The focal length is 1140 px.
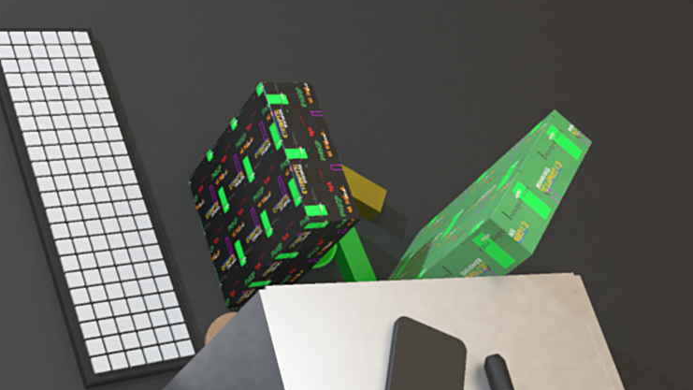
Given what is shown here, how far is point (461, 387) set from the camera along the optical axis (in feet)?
3.38

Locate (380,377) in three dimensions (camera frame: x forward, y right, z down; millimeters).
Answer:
(1002, 30, 160)

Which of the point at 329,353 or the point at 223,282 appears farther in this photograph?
the point at 223,282

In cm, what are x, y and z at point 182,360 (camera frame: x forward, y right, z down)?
(119.7, -17.1, 17.3)

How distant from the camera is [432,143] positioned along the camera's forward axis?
61.97 inches

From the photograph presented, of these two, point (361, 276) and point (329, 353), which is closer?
point (329, 353)

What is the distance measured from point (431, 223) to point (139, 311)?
40.7 cm

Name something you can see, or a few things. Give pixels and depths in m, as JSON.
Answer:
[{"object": "box", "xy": [499, 209], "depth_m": 1.138}, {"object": "plug", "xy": [500, 382], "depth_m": 1.042}, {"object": "keyboard", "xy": [89, 205], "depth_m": 1.234}]

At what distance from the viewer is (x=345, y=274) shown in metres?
1.37

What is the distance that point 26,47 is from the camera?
1.30 metres

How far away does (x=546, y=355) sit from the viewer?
1.11 meters

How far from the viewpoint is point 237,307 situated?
1277 millimetres

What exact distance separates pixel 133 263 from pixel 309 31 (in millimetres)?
484

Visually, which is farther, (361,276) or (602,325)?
(602,325)

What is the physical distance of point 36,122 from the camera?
125.8 cm

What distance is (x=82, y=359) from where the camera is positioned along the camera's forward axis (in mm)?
1143

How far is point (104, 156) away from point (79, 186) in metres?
0.06

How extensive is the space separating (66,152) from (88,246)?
0.12 m
